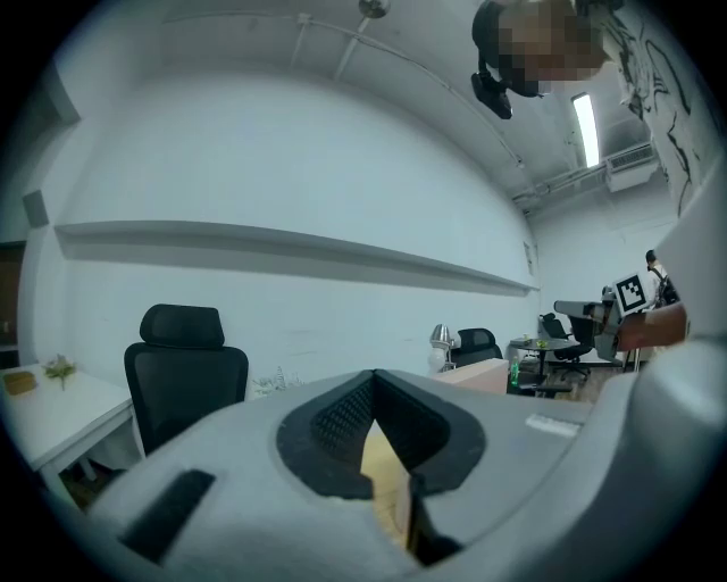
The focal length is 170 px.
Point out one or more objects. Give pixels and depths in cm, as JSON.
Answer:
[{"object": "pink box", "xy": [483, 372], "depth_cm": 23.7}]

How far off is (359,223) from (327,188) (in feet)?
0.766

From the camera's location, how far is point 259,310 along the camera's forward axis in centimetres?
68.0

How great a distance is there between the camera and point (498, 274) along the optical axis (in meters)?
1.436

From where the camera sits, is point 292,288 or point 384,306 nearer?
point 292,288

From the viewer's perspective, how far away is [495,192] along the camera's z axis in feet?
6.125

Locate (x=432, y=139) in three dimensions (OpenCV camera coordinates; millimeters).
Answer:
(630, -1458, 1305)

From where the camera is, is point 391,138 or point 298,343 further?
point 391,138

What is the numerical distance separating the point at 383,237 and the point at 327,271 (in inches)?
13.05

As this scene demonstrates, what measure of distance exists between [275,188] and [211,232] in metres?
0.336

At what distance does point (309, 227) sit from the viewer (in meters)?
0.684

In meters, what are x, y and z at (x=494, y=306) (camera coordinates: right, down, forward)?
(1.369, 0.196, 1.601)

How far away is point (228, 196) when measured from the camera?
0.539 metres

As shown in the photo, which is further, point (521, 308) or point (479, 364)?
point (521, 308)

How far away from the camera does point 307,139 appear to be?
727 mm

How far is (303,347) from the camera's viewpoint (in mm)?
746

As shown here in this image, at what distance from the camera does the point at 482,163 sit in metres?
1.763

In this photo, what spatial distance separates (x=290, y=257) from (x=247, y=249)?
0.672 ft
